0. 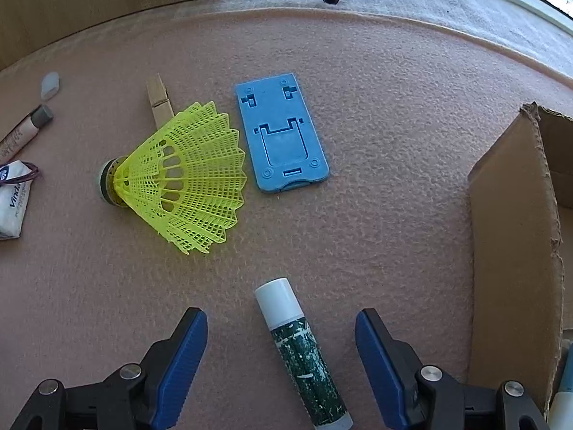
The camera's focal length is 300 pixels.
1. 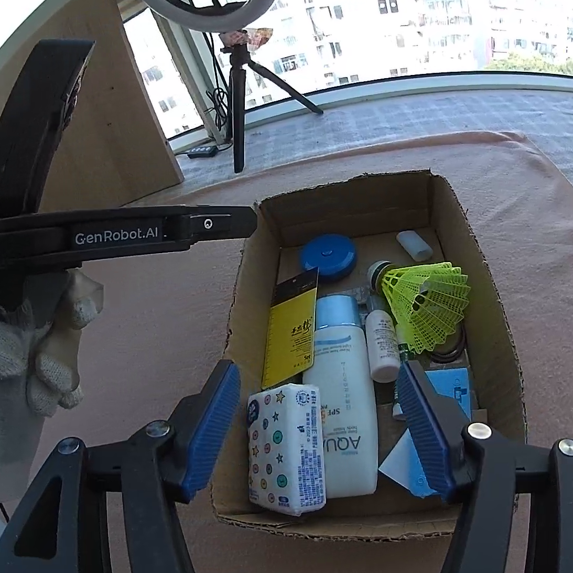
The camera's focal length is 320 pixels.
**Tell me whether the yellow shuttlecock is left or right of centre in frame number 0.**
left

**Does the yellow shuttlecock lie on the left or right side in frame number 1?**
right

